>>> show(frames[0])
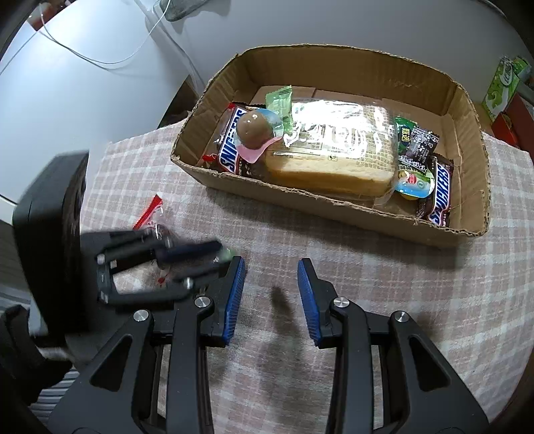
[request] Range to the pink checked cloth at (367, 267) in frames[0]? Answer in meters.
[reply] 0.149m
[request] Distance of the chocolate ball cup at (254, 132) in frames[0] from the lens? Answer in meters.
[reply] 0.142m
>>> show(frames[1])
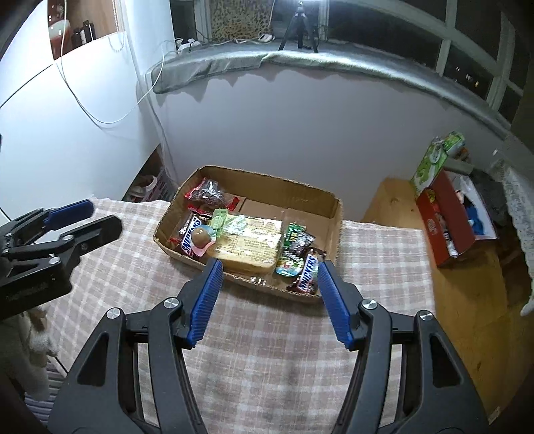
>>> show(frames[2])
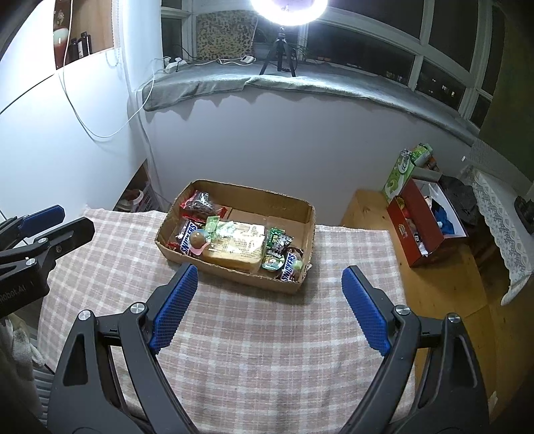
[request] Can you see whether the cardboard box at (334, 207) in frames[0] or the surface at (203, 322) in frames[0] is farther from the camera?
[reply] the cardboard box at (334, 207) in frames[0]
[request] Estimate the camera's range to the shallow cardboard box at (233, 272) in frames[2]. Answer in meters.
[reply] 0.294m
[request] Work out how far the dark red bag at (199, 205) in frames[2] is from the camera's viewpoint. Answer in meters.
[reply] 0.394m
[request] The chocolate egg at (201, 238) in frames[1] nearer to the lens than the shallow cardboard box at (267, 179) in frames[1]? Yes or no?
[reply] yes
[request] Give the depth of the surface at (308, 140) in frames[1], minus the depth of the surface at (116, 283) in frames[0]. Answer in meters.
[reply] 0.481m
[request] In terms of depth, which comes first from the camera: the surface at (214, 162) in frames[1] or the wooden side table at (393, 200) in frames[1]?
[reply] the wooden side table at (393, 200) in frames[1]
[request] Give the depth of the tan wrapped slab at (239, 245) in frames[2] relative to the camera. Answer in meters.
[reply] 0.336m
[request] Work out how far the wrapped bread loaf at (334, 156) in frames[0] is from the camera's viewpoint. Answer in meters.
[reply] 0.140m
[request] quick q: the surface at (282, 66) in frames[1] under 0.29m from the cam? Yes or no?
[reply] no
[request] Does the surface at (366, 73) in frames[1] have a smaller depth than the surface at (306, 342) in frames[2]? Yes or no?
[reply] no
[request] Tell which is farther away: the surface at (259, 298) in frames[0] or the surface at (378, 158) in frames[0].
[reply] the surface at (259, 298) in frames[0]
